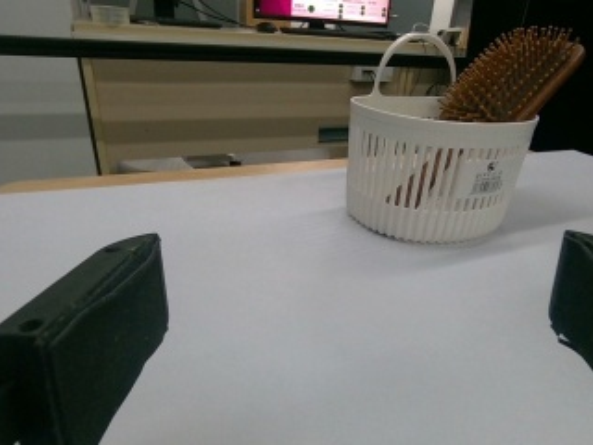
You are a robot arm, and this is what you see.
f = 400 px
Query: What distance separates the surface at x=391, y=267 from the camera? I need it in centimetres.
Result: about 29.1 centimetres
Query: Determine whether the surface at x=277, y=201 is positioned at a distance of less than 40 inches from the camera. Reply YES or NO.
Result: YES
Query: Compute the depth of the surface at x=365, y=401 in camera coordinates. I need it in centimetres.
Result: about 18.5 centimetres
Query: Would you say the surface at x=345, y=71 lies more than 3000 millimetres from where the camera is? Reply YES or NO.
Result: NO
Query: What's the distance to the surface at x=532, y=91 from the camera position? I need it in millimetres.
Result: about 331 millimetres
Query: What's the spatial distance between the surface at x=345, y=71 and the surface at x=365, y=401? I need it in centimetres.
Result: about 150.8 centimetres
